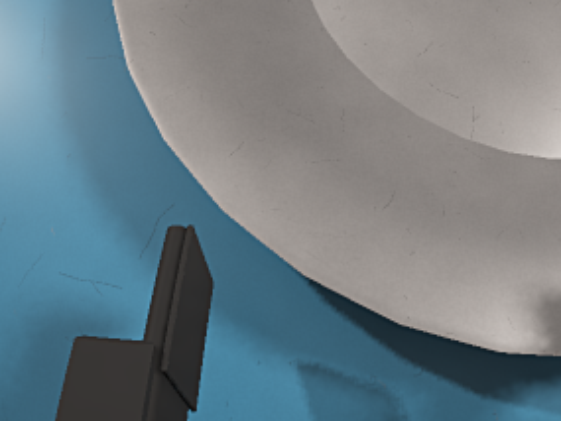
- What's the camera's distance to pixel 215,272, in centimeters? Digits only.
= 14.5
- If I'm looking through this camera, how far away is pixel 347,69, in centimeters? Digits only.
= 15.4
- quick check: pixel 455,0 or pixel 319,148 closer to cam?
= pixel 319,148
- So how far away from us is the plate near 485,60 in this picture, in centimeters? Digits only.
= 15.3
- From where this photo was taken, how far away is pixel 203,42, in centimeters? Digits only.
= 14.7
